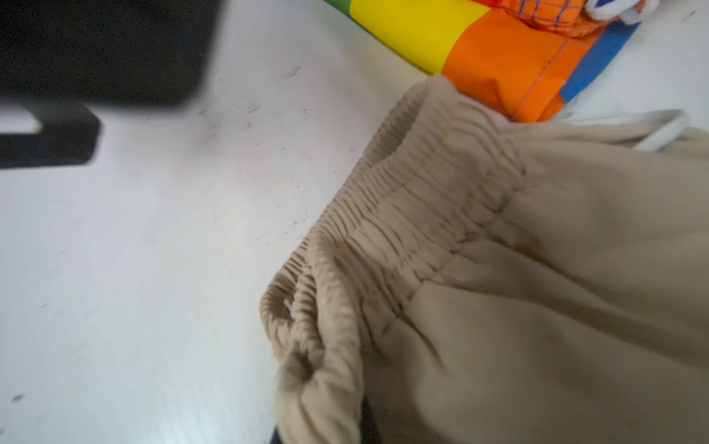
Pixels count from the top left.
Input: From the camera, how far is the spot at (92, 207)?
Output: I'd say 14.6 cm.
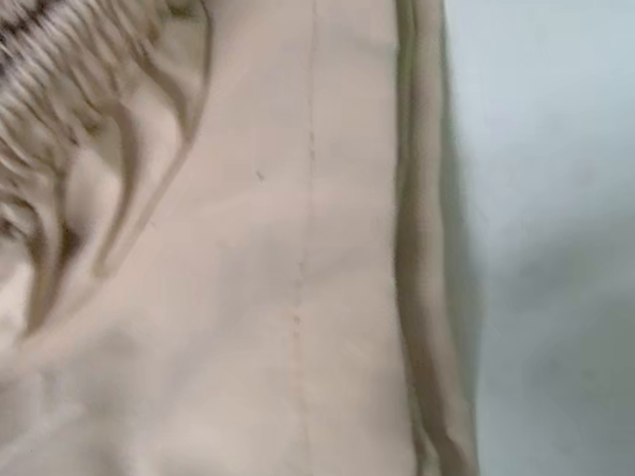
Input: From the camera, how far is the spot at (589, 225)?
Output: I'd say 12.4 cm.
